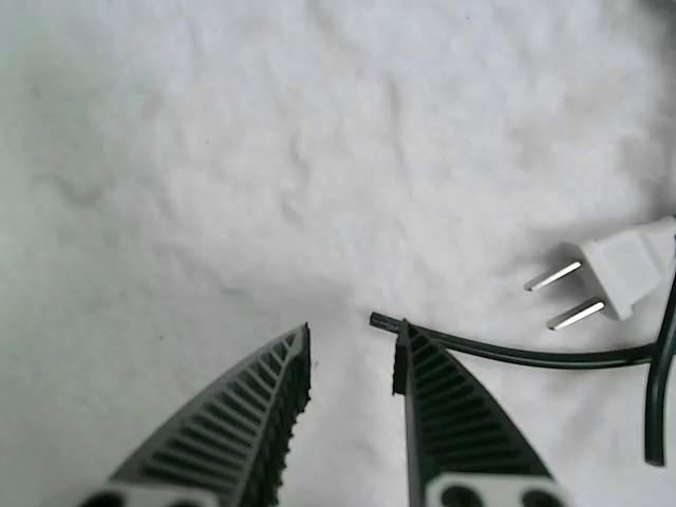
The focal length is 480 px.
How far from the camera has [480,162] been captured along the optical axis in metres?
0.121

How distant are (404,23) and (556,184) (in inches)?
2.15

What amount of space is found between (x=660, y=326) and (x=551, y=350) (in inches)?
1.02

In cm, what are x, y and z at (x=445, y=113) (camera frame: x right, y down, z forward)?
(2.9, -3.4, 12.1)

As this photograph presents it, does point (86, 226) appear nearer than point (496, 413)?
No

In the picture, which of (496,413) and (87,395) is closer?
(496,413)

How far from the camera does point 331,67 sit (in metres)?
0.122

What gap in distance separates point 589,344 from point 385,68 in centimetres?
8.8

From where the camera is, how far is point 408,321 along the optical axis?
0.122m

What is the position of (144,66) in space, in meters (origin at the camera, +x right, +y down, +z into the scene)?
(-0.049, -0.048, 0.129)

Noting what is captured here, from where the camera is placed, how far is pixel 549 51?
4.53 inches

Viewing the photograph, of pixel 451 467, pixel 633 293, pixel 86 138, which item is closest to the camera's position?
pixel 451 467

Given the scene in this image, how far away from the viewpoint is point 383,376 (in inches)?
5.26

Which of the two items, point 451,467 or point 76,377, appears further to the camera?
point 76,377

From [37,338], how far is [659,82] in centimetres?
18.3

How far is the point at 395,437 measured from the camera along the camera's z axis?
0.447 ft

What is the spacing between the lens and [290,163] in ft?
0.419

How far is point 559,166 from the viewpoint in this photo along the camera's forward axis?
0.391 ft

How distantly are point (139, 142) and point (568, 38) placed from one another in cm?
11.2

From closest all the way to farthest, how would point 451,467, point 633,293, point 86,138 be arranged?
point 451,467
point 633,293
point 86,138

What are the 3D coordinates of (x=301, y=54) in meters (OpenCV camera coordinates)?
(-0.007, -0.049, 0.123)

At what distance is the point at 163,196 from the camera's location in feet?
0.440
